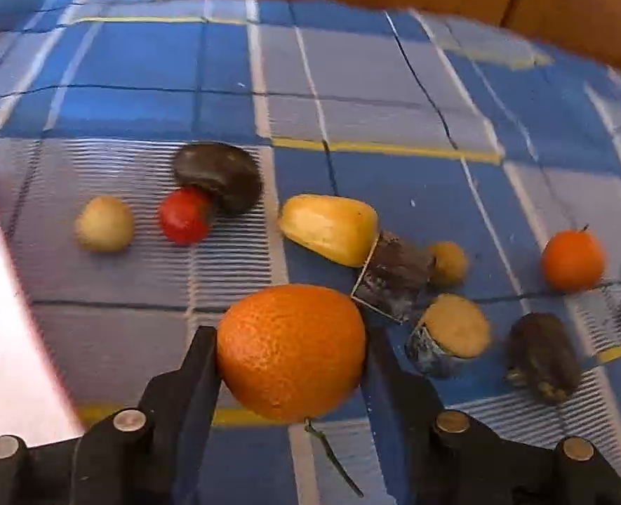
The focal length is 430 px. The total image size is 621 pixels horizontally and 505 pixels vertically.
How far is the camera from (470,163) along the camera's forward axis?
0.916 feet

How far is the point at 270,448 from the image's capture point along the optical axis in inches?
6.04

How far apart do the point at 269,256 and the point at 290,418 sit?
4.34 inches

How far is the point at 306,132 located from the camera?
26.2 cm

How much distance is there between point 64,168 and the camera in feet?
0.677

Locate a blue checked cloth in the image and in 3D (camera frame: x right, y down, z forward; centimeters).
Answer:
(362, 100), at (3.8, -10.8, 29.4)

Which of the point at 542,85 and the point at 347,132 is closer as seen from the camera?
the point at 347,132

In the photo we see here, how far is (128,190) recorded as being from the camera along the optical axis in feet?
0.681

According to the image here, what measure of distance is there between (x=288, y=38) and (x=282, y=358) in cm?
30.4

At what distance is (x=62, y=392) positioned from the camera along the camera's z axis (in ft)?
0.394

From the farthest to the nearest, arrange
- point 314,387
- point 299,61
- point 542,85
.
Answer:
1. point 542,85
2. point 299,61
3. point 314,387

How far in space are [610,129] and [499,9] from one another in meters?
0.211

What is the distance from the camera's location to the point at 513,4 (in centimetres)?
43.0

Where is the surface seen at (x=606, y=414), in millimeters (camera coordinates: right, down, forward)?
(164, 92, 185)

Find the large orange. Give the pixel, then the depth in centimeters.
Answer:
(285, 332), 10.1 centimeters

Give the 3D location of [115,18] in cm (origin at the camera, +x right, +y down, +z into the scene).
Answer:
(-16.8, -20.1, 30.5)

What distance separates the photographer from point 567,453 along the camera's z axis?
66mm

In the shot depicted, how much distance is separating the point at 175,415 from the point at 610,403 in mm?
231

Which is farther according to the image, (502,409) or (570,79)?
(570,79)

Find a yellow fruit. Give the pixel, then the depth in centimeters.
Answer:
(326, 227), 19.4 centimeters
